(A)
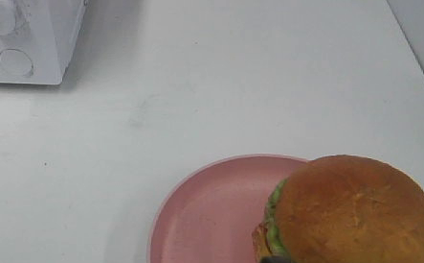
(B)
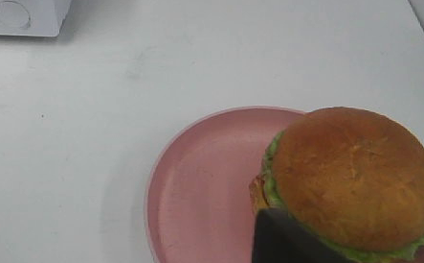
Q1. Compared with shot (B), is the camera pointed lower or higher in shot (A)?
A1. higher

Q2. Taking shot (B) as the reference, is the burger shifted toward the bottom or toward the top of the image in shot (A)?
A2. toward the bottom

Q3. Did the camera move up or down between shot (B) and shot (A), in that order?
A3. up

